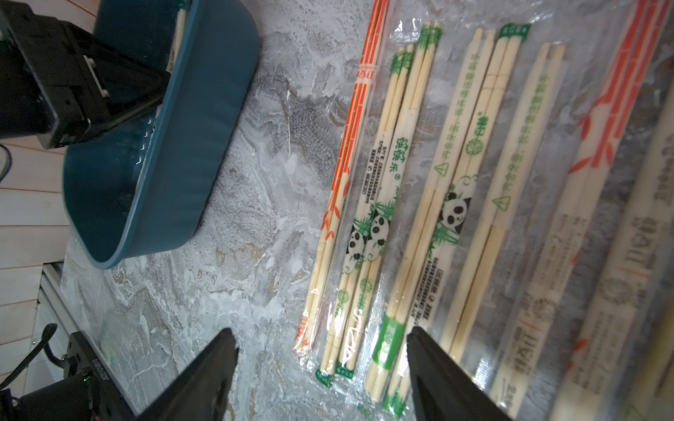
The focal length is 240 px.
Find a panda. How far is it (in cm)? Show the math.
Location: (356, 241)
Endpoints: (349, 273), (359, 232)
Size in the image = √((359 - 349)² + (273 - 232)²) = 42 px
Real size ≈ 2.5 cm
Distance = focal length · real size / size in the image = 240 · 2.5 / 42 = 14.3 cm
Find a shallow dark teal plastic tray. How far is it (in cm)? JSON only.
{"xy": [132, 225], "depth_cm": 16.8}
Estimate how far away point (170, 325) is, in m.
0.250
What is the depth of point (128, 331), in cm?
29.3
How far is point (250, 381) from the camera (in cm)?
19.2
